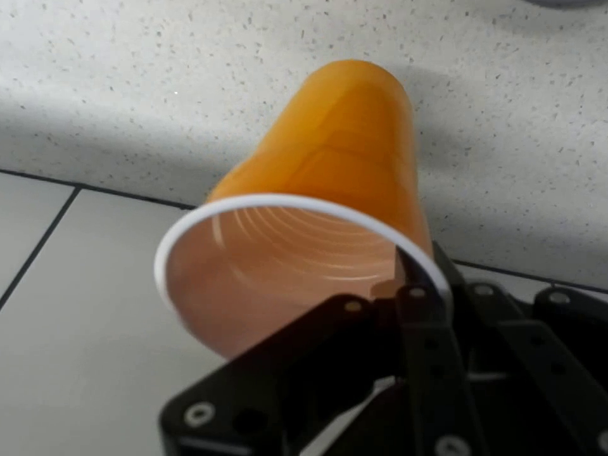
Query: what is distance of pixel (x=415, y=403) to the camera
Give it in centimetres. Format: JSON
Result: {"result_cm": 7.7}
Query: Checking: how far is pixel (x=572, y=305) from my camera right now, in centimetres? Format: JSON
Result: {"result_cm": 11.3}
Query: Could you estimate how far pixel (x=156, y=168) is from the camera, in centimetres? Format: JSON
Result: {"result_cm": 35.9}
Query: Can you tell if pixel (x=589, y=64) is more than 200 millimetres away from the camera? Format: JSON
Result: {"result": true}
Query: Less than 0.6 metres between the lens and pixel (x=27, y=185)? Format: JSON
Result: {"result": true}
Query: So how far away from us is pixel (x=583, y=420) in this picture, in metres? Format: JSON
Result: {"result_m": 0.071}
